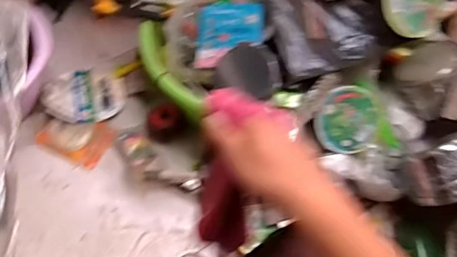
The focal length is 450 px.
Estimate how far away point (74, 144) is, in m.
1.123
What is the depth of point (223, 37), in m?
0.976
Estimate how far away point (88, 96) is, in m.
1.152
